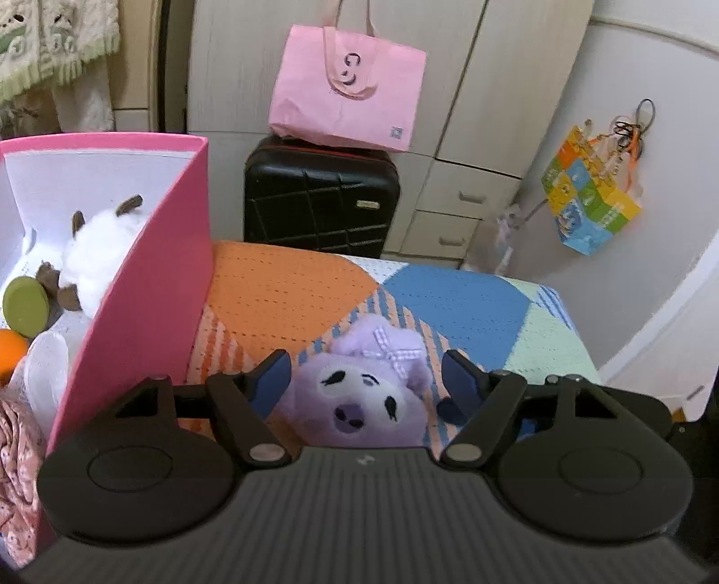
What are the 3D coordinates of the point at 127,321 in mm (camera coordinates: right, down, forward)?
(-81, 15, 95)

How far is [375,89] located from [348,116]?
84mm

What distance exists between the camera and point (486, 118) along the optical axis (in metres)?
0.825

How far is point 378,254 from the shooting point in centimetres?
81.7

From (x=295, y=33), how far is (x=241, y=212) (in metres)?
0.539

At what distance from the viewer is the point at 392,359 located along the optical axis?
174 mm

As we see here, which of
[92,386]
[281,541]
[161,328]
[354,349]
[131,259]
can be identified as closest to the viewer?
[281,541]

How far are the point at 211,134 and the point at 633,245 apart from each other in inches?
41.46

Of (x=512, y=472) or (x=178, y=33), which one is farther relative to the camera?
(x=178, y=33)

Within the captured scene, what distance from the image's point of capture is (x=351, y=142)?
0.685m

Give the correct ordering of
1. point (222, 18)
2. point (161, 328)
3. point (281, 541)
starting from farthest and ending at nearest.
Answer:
point (222, 18), point (161, 328), point (281, 541)

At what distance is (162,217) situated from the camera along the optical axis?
119 mm

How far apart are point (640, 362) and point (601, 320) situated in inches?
6.92

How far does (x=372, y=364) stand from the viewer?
0.171 m

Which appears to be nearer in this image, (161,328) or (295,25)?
(161,328)

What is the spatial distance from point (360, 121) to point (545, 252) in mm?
645

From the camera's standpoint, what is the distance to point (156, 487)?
4.4 centimetres

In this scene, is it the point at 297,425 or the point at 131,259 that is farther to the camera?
the point at 297,425

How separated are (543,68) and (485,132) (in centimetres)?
27.9

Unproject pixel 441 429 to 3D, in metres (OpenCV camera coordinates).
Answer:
(0.049, 0.094, 0.188)

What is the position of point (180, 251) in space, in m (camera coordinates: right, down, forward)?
(-0.091, -0.013, 0.150)

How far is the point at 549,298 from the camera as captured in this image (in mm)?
317

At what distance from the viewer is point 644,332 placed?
20.61 inches
